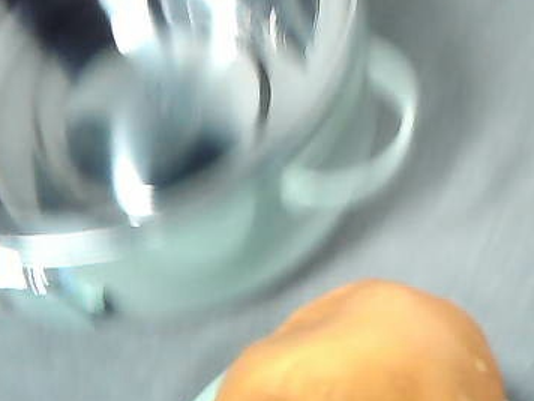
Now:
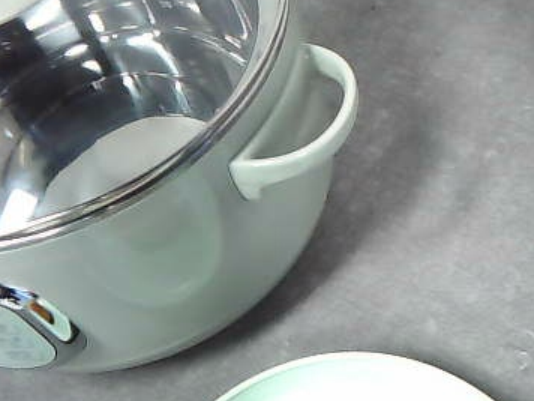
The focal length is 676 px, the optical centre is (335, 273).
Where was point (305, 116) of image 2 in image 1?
[358, 129]
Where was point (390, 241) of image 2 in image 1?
[418, 219]
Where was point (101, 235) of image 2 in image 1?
[150, 243]
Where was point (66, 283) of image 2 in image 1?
[112, 275]
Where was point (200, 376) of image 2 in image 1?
[221, 331]
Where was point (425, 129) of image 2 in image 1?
[469, 99]
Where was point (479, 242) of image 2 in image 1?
[504, 234]
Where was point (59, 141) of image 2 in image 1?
[90, 63]
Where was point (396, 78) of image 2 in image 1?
[447, 33]
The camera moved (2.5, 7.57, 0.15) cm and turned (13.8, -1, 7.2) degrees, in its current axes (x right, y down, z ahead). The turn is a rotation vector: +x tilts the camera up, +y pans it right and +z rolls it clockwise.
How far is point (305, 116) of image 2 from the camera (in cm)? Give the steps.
Match in image 1: (358, 129)
Lens distortion: small
Corrected for the turn = (358, 129) rotated by (-13.8, 1, -7.2) degrees = (361, 291)
Disparity in y = 291 - 116 = 175 px
Pixels from centre = 291 - 273 = 18 px
Depth = (focal length * move down - pixels from centre * move ahead) / disparity = (676 * 7.57 - 18 * 0.15) / 175 = (5117.32 - 2.7) / 175 = 5114.62 / 175 = 29.2 cm
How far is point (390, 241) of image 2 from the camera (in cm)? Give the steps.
Match in image 1: (418, 219)
Lens distortion: small
Corrected for the turn = (418, 219) rotated by (-13.8, 1, -7.2) degrees = (434, 372)
Disparity in y = 372 - 241 = 131 px
Pixels from centre = 372 - 273 = 99 px
Depth = (focal length * move down - pixels from centre * move ahead) / disparity = (676 * 7.57 - 99 * 0.15) / 131 = (5117.32 - 14.85) / 131 = 5102.47 / 131 = 39.0 cm
